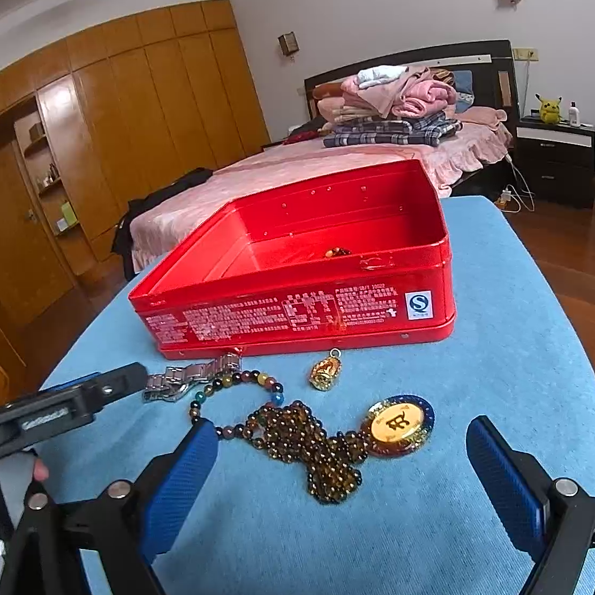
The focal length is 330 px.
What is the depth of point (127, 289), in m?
0.44
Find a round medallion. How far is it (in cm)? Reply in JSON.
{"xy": [399, 423], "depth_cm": 15.8}
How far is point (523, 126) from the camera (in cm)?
137.2
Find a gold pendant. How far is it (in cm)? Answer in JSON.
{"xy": [325, 373], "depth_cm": 19.6}
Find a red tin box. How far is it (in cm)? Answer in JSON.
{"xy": [254, 283], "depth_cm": 19.5}
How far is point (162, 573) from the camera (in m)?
0.12
